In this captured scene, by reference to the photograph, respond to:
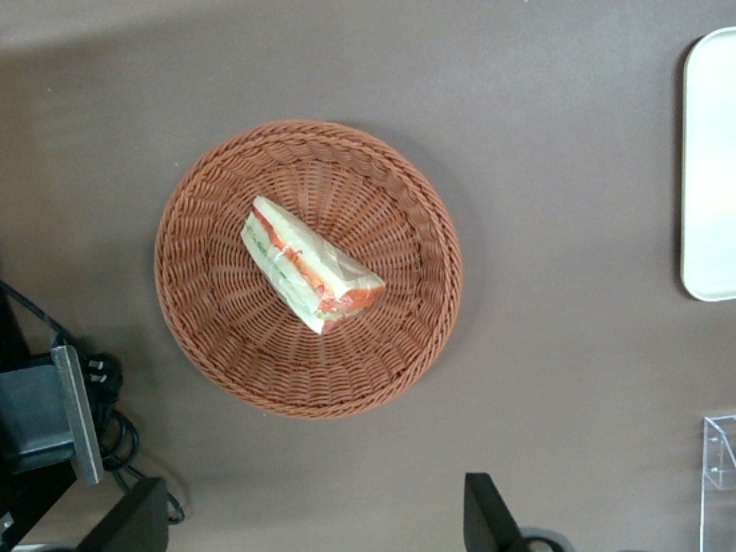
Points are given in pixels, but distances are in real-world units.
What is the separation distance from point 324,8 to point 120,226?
0.299 m

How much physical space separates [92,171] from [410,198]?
1.058 feet

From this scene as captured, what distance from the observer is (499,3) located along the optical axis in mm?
473

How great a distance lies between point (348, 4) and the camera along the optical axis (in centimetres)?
48.0

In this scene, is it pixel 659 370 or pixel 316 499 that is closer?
pixel 659 370

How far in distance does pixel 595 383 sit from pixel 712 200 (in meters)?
0.225

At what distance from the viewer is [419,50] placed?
0.487 metres

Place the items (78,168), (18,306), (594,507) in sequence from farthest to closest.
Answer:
(594,507) → (18,306) → (78,168)

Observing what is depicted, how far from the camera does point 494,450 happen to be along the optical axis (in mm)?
592

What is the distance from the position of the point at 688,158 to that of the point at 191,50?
49.5 cm

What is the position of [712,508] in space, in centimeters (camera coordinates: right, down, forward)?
(41.2, 27.9, 59.8)

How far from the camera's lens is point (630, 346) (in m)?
0.551

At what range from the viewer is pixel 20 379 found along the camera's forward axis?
0.497 m

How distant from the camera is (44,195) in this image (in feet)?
1.772

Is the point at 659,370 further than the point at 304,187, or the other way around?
the point at 659,370

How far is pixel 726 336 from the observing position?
0.543 meters

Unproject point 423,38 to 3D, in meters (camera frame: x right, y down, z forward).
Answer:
(0.052, -0.224, 0.484)
